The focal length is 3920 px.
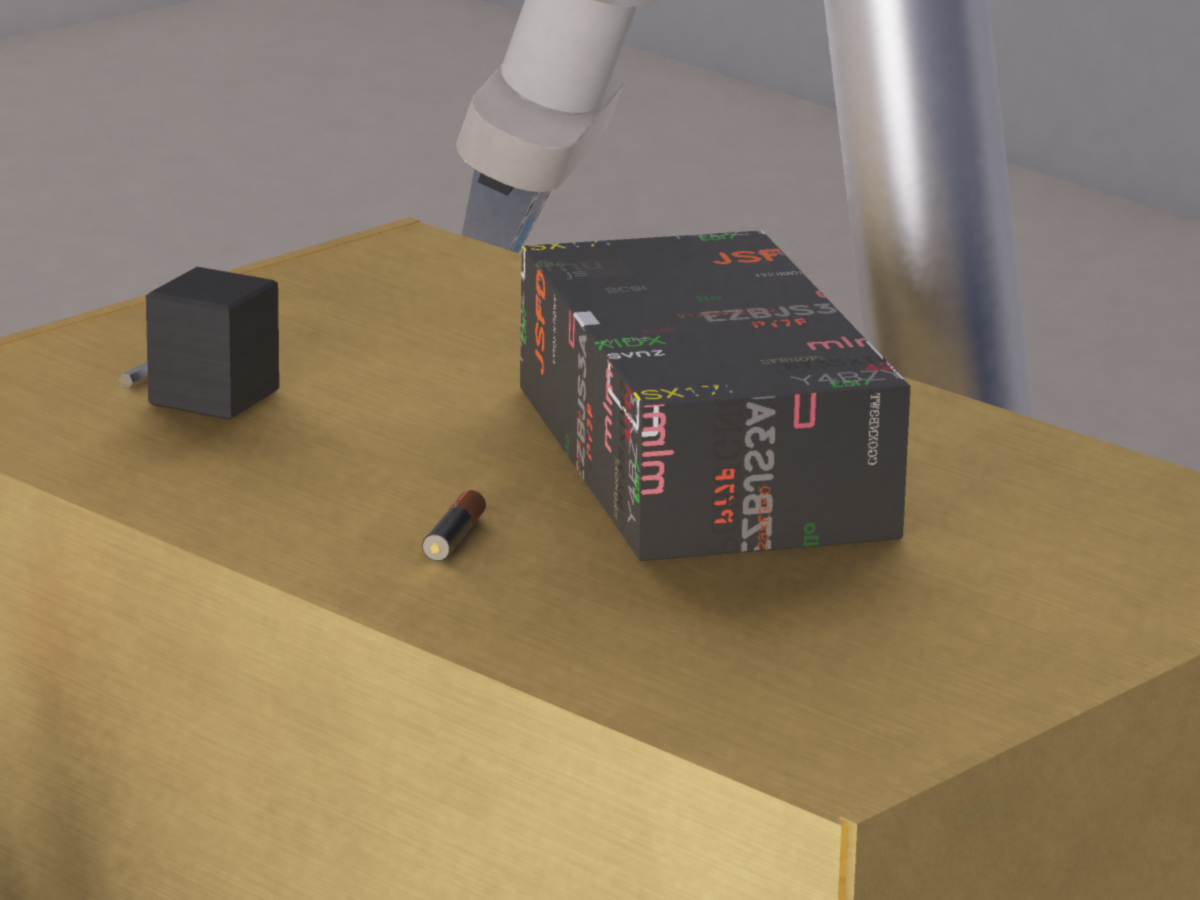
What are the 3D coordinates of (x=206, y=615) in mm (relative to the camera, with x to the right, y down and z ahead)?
(-139, 59, 1386)

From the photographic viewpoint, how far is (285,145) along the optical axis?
5.01 metres

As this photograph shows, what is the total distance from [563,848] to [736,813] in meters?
0.08

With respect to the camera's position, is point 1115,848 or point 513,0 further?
point 513,0

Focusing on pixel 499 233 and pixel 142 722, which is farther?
pixel 499 233

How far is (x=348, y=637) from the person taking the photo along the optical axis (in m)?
1.33

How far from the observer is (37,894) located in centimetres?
150.4

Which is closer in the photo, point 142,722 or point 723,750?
point 723,750

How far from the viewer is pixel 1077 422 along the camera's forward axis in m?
4.13

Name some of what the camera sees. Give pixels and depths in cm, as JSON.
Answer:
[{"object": "block", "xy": [212, 342], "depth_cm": 149.6}]

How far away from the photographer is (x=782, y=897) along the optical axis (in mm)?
1218

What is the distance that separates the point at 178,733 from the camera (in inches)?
55.70

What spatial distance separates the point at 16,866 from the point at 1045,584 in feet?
1.38

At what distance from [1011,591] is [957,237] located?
29.9cm

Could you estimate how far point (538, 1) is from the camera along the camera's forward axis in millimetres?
1802

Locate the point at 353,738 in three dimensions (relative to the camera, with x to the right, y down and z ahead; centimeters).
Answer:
(-8.5, 9.9, 134.6)

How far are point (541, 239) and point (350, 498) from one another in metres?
3.25

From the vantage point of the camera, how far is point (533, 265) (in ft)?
4.94
